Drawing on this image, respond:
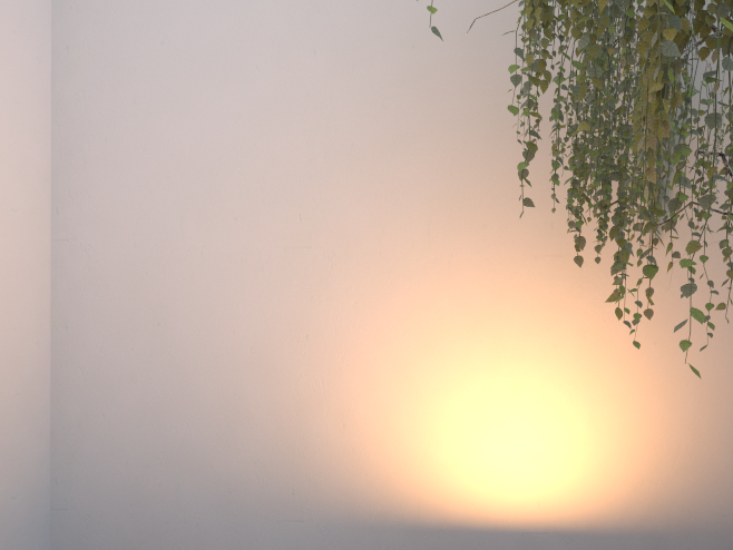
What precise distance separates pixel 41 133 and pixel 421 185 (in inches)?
47.2

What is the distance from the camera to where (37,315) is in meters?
3.20

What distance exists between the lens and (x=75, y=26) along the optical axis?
322 cm

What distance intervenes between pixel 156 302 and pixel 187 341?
0.16 m

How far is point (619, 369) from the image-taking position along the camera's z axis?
2.79 metres

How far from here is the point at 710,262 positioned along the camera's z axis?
2.71 meters

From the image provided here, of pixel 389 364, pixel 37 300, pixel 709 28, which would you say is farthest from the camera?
pixel 37 300

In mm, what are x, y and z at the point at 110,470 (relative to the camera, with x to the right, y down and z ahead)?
(-801, 640, 3220)

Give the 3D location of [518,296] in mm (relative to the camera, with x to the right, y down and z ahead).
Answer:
(467, 66, 2865)

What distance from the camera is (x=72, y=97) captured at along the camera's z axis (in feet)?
10.6

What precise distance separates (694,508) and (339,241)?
1.40 m

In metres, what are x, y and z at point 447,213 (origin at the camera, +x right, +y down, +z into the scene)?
(0.25, -0.19, 2.92)

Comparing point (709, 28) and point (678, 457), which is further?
point (678, 457)

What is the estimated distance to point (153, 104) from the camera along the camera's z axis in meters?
3.16

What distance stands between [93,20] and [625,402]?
6.76 feet

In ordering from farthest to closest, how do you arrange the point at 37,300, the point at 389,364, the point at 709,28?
1. the point at 37,300
2. the point at 389,364
3. the point at 709,28

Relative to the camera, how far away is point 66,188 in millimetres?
3239

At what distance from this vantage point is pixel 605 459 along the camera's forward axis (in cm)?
280

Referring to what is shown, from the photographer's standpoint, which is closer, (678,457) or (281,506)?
(678,457)

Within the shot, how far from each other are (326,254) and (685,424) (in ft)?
4.09

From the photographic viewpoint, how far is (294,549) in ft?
10.1

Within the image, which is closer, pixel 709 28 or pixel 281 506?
pixel 709 28

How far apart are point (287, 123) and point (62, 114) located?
28.6 inches
